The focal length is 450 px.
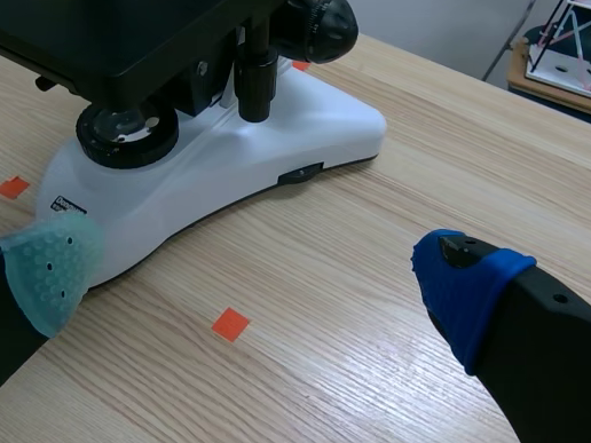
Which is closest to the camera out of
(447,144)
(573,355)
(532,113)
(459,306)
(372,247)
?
(573,355)

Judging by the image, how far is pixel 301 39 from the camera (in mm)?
303

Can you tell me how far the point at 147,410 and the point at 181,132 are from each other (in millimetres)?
182

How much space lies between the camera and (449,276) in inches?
4.17

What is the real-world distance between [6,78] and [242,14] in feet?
1.094

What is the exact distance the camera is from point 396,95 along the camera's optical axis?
484 millimetres

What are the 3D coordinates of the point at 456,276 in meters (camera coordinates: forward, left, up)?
(0.103, -0.037, -0.013)

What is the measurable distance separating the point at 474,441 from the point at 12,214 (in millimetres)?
368

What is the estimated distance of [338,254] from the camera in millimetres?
352

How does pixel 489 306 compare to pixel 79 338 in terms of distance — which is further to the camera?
pixel 79 338

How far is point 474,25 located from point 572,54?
0.308 m

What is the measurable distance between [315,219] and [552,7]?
1.222 metres

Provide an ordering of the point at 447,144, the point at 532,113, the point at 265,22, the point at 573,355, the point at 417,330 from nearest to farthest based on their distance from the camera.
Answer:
the point at 573,355 → the point at 265,22 → the point at 417,330 → the point at 447,144 → the point at 532,113

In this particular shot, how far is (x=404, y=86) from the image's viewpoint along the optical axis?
0.494m

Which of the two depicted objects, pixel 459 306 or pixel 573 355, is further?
pixel 459 306

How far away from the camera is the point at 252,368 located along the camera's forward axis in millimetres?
291

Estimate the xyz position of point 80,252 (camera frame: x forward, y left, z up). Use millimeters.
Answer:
(108, 53, -8)

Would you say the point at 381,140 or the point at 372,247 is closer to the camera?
the point at 372,247

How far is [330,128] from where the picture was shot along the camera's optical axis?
1.204 ft

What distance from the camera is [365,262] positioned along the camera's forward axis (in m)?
0.350

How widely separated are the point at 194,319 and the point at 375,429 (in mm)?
138

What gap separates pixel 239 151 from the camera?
12.94 inches

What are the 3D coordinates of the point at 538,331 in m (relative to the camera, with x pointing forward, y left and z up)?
(0.081, -0.044, -0.020)
